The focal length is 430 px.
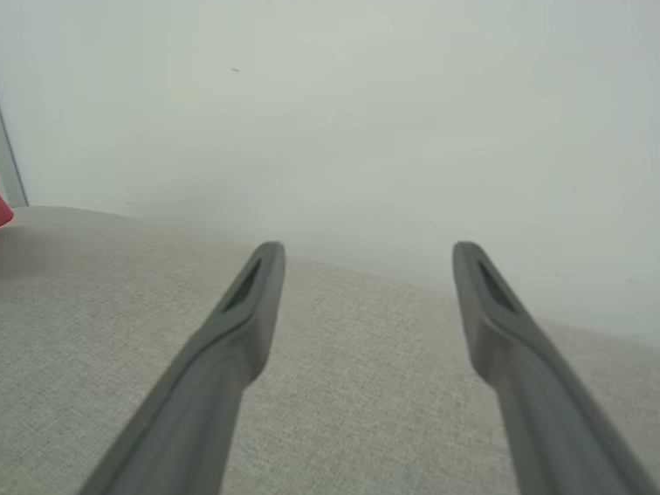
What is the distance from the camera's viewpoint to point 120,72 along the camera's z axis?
65.8 cm

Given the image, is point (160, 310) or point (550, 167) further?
point (550, 167)

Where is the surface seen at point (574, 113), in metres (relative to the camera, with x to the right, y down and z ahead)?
(0.232, -0.128, 0.380)

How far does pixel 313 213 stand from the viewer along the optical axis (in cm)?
57.2

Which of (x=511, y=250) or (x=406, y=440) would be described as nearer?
(x=406, y=440)

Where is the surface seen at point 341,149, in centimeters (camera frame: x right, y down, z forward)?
(1.4, -12.0, 51.7)

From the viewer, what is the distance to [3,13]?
749 mm

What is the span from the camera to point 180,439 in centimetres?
6.6

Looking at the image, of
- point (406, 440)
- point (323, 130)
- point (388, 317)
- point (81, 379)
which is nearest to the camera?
point (406, 440)

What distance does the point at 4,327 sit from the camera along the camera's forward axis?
0.303m

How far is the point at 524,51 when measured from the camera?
1.257 feet

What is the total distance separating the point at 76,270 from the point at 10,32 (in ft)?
2.126

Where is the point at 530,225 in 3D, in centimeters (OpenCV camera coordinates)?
(21.3, -2.3, 43.8)

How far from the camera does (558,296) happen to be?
45.0 centimetres

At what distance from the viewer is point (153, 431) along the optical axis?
65 millimetres

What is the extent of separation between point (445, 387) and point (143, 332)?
19.7 centimetres

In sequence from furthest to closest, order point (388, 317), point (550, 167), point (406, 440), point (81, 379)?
point (550, 167), point (388, 317), point (81, 379), point (406, 440)

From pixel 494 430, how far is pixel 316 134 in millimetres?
407

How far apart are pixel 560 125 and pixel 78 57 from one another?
722mm

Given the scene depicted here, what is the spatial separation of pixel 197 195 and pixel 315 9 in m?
0.332

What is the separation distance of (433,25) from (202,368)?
17.23 inches

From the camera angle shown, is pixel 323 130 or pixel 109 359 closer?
pixel 109 359

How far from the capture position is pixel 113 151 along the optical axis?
0.735m
